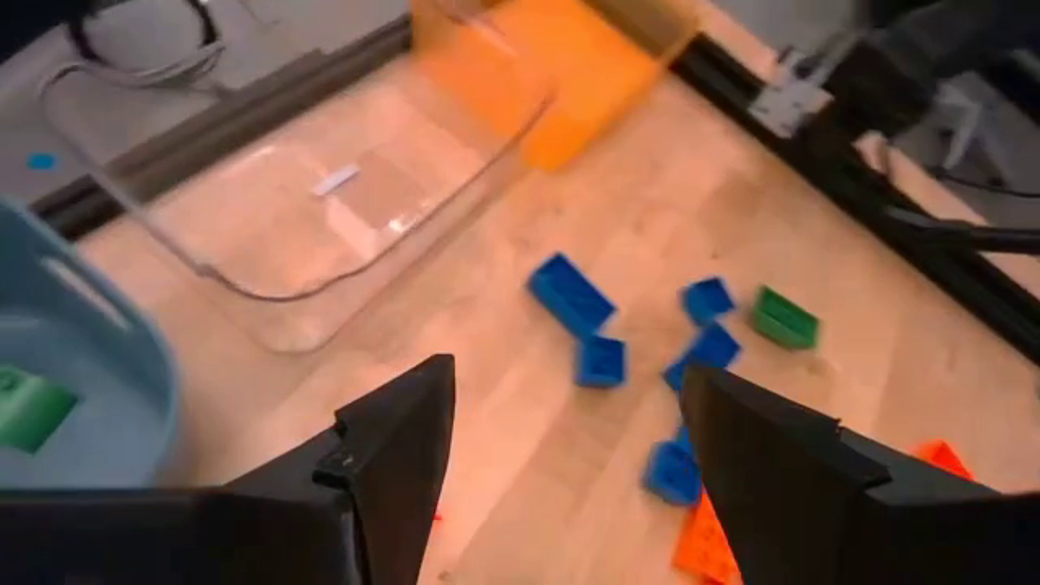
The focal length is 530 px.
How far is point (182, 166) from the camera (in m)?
0.349
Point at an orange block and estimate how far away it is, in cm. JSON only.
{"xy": [702, 558], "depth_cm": 33.8}
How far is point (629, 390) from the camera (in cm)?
39.6
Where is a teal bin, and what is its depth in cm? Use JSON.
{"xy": [88, 371], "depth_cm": 28.6}
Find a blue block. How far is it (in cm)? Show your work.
Pixel: (569, 294)
Opposite edges: (540, 266), (600, 326)
Size in pixels = sqrt((600 - 540)^2 + (326 - 266)^2) = 85 px
Real size: about 6.3 cm
Depth = focal length * real size / size in pixels = 530 * 6.3 / 85 = 39.3 cm
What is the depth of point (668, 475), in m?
0.356
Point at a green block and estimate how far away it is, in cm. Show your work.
Pixel: (782, 319)
Opposite edges: (755, 304), (816, 342)
Size in pixels = sqrt((816 - 755)^2 + (342 - 304)^2) = 72 px
Real size: about 6.4 cm
Depth = focal length * real size / size in pixels = 530 * 6.4 / 72 = 47.1 cm
